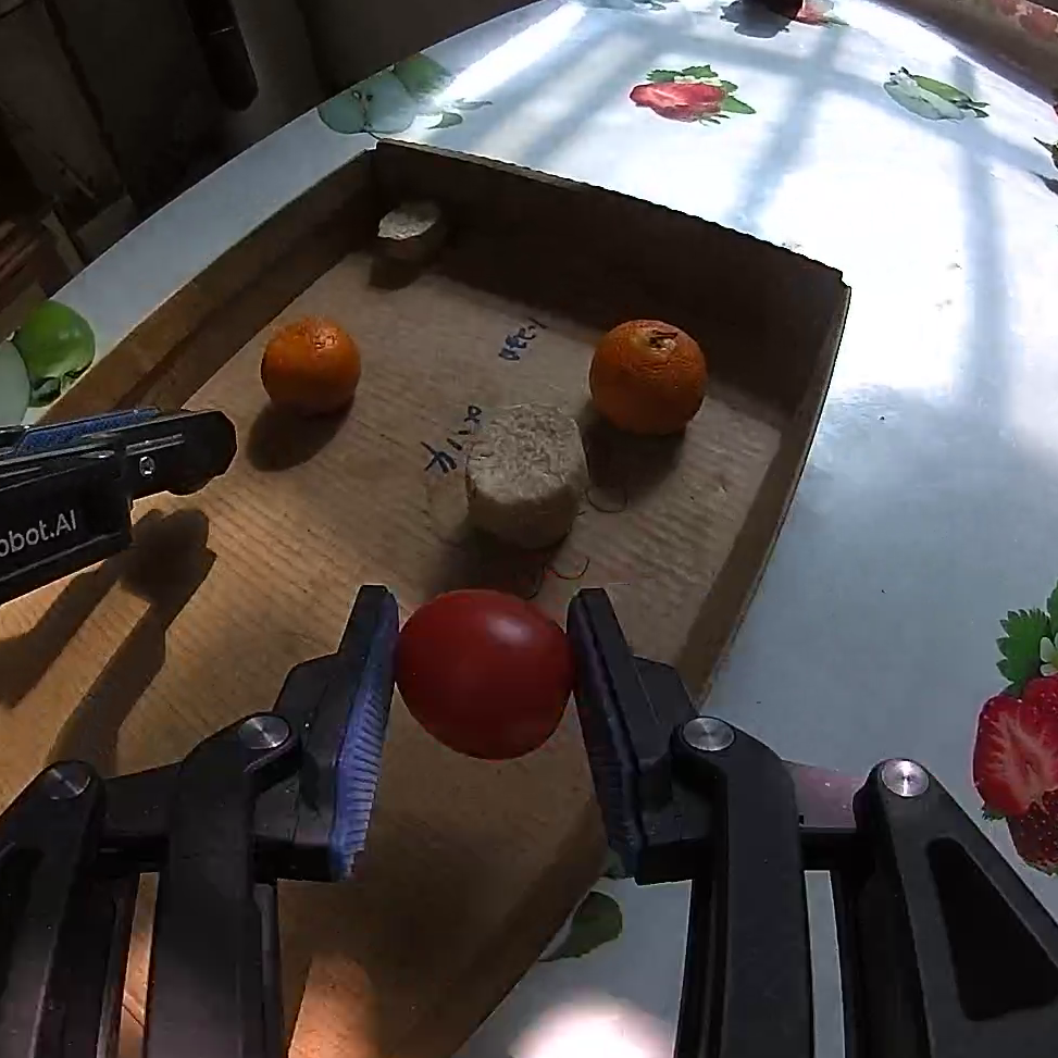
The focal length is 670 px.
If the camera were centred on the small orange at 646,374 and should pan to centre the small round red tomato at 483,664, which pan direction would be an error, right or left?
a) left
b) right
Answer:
b) right
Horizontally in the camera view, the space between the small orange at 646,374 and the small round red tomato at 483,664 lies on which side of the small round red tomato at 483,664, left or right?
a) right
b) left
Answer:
a) right
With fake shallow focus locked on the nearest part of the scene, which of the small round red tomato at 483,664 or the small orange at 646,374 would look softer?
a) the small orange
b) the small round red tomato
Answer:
a) the small orange
